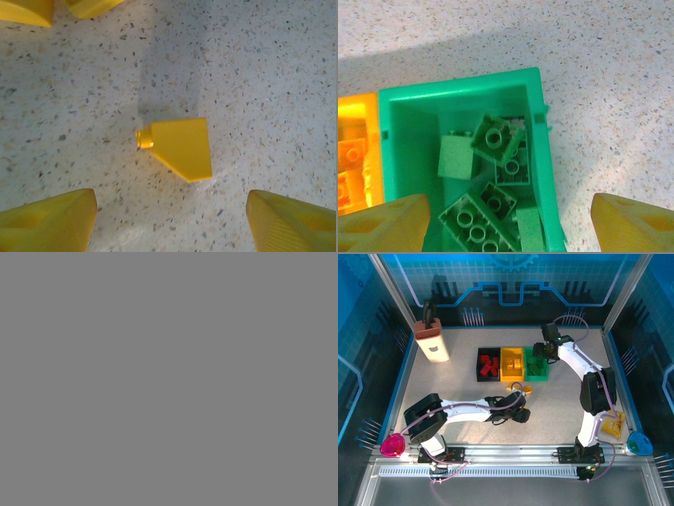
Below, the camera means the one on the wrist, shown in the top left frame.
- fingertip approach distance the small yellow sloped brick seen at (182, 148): 1.8 cm
